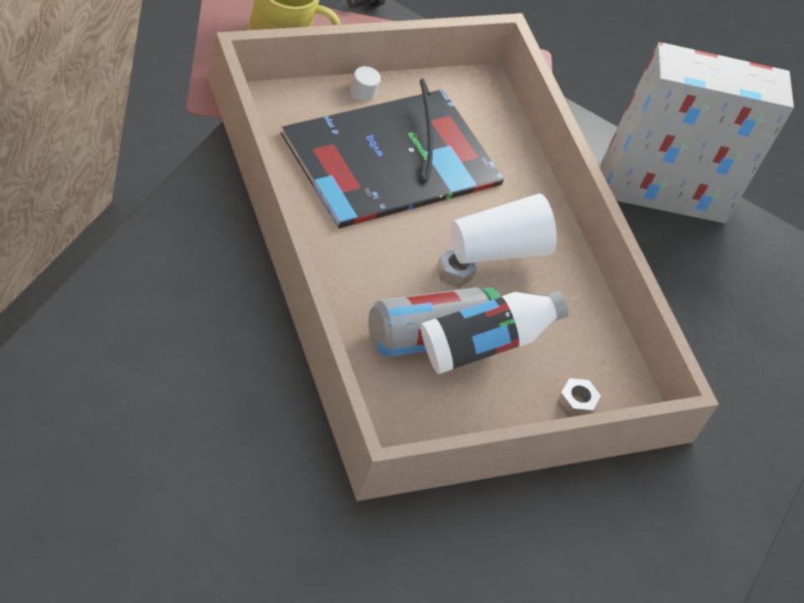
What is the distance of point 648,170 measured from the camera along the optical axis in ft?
6.633

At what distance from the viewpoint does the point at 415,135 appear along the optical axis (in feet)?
6.672

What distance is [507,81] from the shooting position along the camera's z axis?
214.7 centimetres

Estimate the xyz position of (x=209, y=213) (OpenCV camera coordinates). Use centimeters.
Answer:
(-21.7, -9.9, 190.4)

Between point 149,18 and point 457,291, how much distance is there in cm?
143.7

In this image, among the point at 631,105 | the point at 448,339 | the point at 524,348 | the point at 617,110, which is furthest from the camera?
the point at 617,110

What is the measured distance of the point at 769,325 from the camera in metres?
2.000

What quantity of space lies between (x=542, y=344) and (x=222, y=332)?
362mm

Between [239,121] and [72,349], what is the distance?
0.353 metres

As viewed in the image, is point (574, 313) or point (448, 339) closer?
point (448, 339)

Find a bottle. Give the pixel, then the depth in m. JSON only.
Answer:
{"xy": [490, 328], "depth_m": 1.759}

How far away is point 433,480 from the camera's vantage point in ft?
5.685

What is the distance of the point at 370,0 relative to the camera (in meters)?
2.159

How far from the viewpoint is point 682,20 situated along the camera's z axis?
11.259 feet

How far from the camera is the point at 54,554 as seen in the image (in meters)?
1.601

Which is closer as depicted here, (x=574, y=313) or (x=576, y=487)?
(x=576, y=487)

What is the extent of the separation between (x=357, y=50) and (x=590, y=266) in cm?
39.1

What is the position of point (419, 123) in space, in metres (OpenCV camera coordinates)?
(0.021, -0.216, 2.047)
